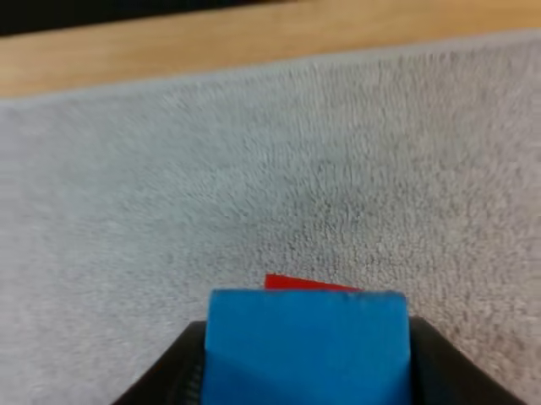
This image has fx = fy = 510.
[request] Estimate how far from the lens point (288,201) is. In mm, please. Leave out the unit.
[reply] 228
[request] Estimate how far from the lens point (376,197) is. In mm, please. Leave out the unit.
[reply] 222
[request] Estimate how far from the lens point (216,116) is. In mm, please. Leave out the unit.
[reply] 244
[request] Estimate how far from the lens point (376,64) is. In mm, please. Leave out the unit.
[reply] 239
